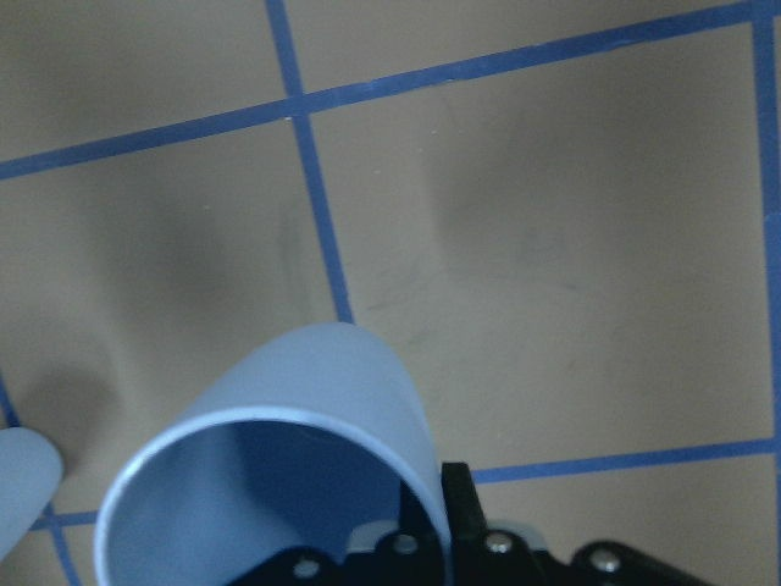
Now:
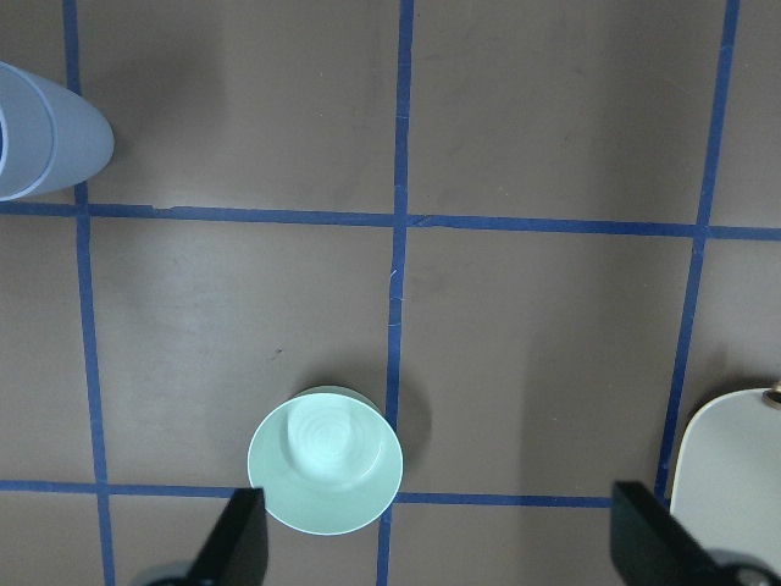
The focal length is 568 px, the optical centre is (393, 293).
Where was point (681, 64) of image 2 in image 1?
[709, 249]
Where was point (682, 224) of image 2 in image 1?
[752, 441]
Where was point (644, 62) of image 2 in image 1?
[656, 258]
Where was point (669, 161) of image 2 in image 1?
[717, 371]
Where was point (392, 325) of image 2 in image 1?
out of view
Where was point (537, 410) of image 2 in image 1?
out of view
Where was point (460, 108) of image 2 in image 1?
[424, 357]
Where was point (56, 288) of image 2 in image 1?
out of view
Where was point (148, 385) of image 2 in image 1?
out of view
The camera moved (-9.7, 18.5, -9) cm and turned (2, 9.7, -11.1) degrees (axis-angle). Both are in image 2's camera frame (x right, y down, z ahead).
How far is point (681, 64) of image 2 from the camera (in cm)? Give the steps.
Same point in image 1: (709, 249)
Lens distortion: small
Corrected for the turn = (709, 249) rotated by (-2, -9.7, 11.1) degrees = (594, 320)
Disparity in y = 320 - 64 = 256 px
Pixels from centre = 320 - 293 = 27 px
Depth = (focal length · move down - pixels from centre · move ahead) / disparity = (568 · 18.5 - 27 · (-9)) / 256 = (10508 - (-243)) / 256 = 10751 / 256 = 42.0 cm
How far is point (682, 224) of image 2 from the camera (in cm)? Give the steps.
Same point in image 1: (752, 441)
Lens distortion: small
Corrected for the turn = (752, 441) rotated by (-2, -9.7, 11.1) degrees = (600, 502)
Disparity in y = 502 - 224 = 278 px
Pixels from centre = 502 - 293 = 209 px
Depth = (focal length · move down - pixels from centre · move ahead) / disparity = (568 · 18.5 - 209 · (-9)) / 278 = (10508 - (-1881)) / 278 = 12389 / 278 = 44.6 cm
